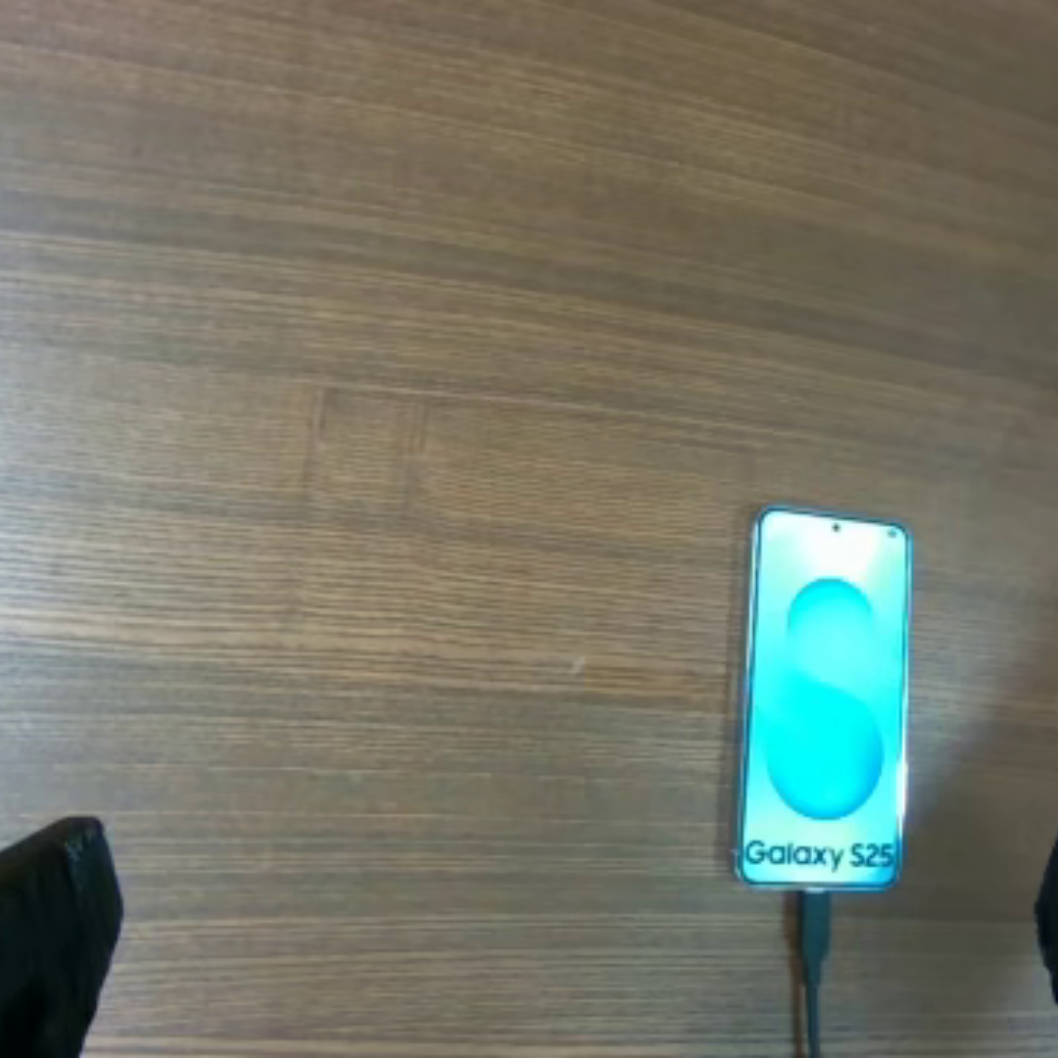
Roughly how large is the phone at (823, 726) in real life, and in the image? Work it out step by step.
True size ≈ 14.5 cm
Edges: (818, 885), (831, 515)
Apparent size = √((831 − 818)² + (885 − 515)²) = 370 px
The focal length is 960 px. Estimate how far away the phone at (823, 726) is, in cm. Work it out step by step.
Distance from the camera = focal length × true size / apparent size = 960 × 14.5 / 370 = 37.6 cm
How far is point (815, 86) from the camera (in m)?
0.422
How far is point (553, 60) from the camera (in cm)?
38.7
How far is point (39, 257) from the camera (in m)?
0.322
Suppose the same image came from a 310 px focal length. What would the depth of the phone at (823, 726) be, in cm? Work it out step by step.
Distance from the camera = focal length × true size / apparent size = 310 × 14.5 / 370 = 12.1 cm
